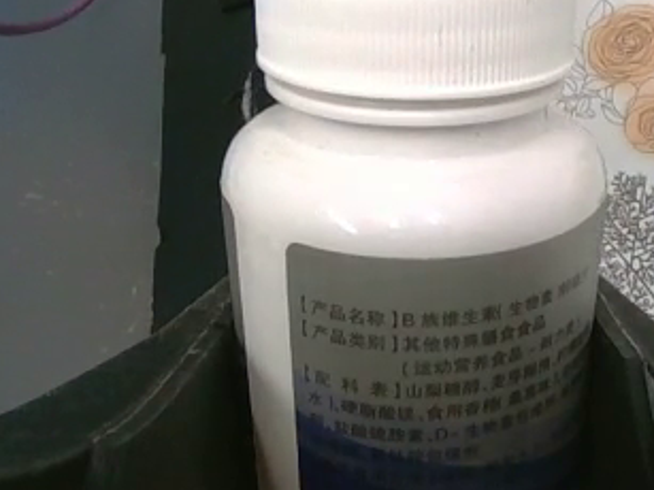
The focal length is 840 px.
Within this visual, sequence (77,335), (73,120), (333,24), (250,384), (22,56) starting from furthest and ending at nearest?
1. (22,56)
2. (73,120)
3. (77,335)
4. (250,384)
5. (333,24)

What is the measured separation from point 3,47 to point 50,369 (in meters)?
0.251

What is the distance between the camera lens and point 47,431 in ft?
0.267

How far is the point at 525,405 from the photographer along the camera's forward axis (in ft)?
0.332

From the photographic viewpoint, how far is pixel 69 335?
44.0 centimetres

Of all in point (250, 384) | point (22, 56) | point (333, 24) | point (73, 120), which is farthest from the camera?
point (22, 56)

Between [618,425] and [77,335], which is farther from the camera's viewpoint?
[77,335]

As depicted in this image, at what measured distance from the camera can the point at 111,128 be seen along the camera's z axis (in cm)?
48.5

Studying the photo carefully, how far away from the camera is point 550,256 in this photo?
9.4cm

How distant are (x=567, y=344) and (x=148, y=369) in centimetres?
5.0

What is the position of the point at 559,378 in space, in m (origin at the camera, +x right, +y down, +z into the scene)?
(0.029, 0.017, 0.104)

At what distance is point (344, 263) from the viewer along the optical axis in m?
0.092

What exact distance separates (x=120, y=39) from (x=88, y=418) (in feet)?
1.518

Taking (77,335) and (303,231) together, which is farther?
(77,335)

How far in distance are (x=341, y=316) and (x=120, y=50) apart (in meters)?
0.451

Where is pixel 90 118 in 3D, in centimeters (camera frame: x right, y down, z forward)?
(-13.6, -7.4, 49.9)

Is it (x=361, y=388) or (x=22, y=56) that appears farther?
(x=22, y=56)

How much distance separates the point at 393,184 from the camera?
91mm

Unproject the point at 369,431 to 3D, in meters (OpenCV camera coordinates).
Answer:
(0.005, 0.022, 0.101)

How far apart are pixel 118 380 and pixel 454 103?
0.048 m

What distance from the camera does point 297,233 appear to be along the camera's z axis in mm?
94

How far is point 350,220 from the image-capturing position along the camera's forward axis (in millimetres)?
91
